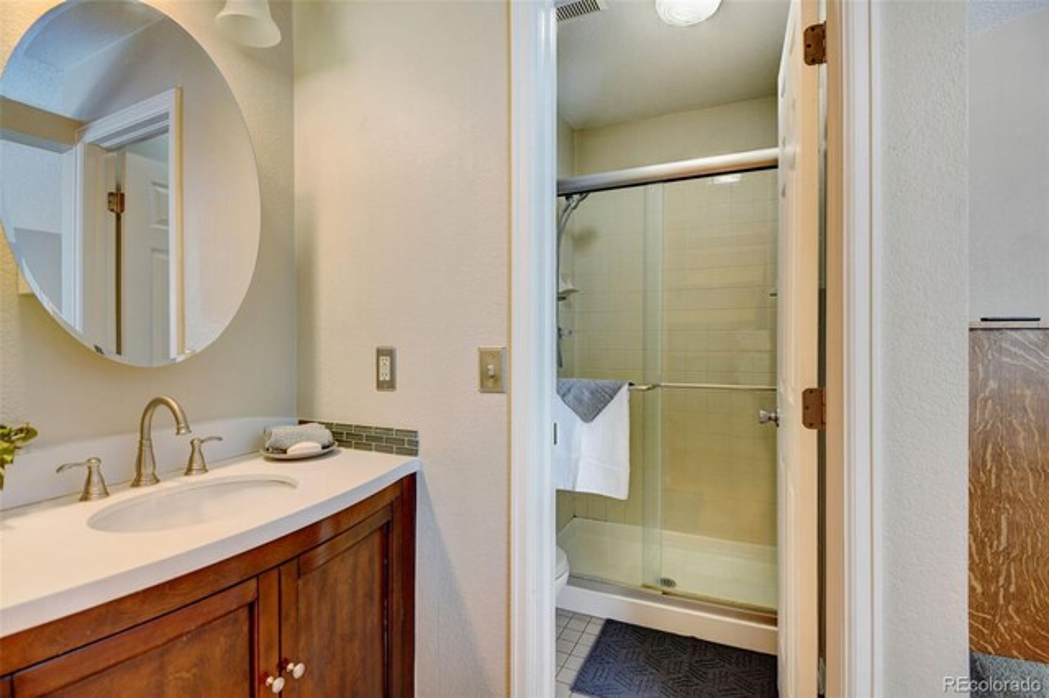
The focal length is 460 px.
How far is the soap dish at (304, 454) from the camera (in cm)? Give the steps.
Edges: (263, 458), (338, 447)
True span ≈ 20.8 cm
Span in the image = √((338 - 263)² + (458 - 447)²) = 76 px
Depth = focal length · true span / span in the image = 460 · 20.8 / 76 = 125.9 cm
